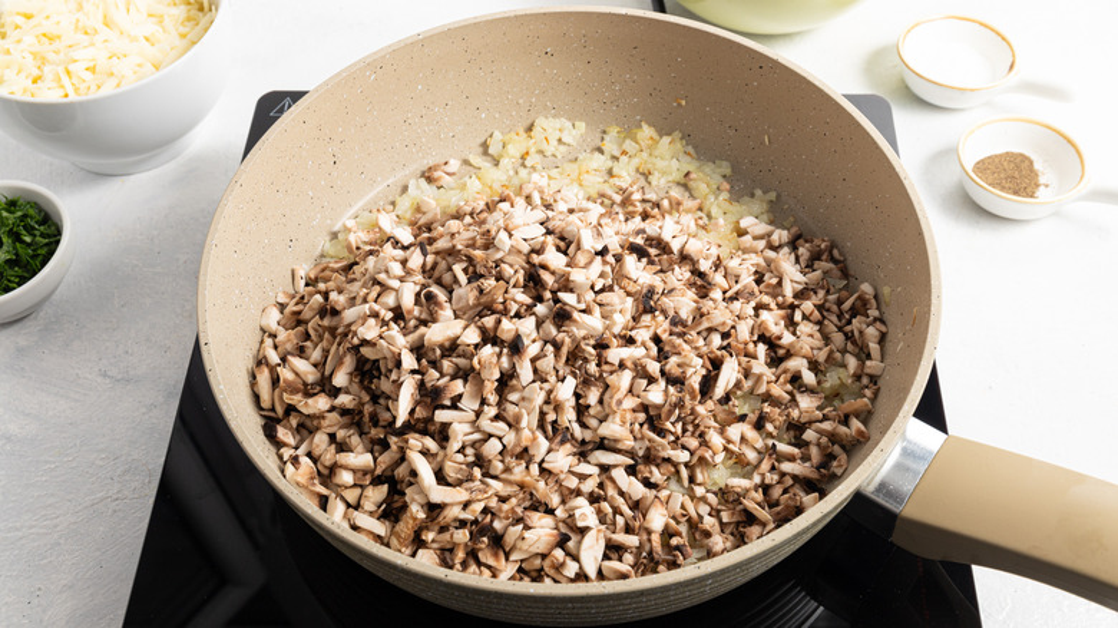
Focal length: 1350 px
### the white bowl at 1042,155, width
Round it.
7 centimetres

### Would the small bowl with gold rim at 956,60 go between two walls 4 centimetres apart?
no

### Kindly provide the distance between the small bowl with gold rim at 956,60 and the white bowl at 1042,155. Round it.
8 centimetres

### the depth at the small bowl with gold rim at 956,60? Round it.
73 centimetres

### How much distance separates the camera from the white bowl at 1042,155? Round it.
69 centimetres

